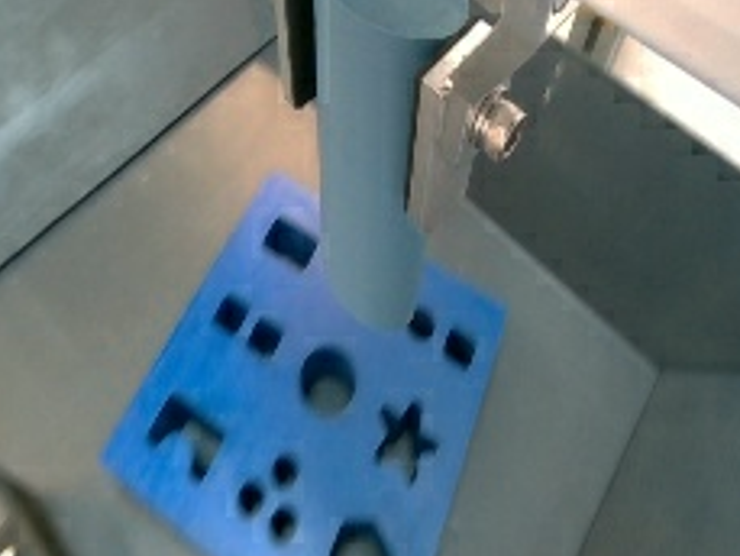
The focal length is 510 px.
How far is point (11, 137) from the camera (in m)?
0.47
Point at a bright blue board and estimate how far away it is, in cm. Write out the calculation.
Position in the image: (315, 454)
Edge pixels: (172, 334), (452, 502)
Span in pixels = sqrt((452 - 172)**2 + (502 - 334)**2) = 327 px
Physical span ~ 22.9 cm
Distance = focal length * physical span / span in pixels = 510 * 22.9 / 327 = 35.7 cm
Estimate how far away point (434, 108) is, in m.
0.11
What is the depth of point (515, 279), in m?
0.48
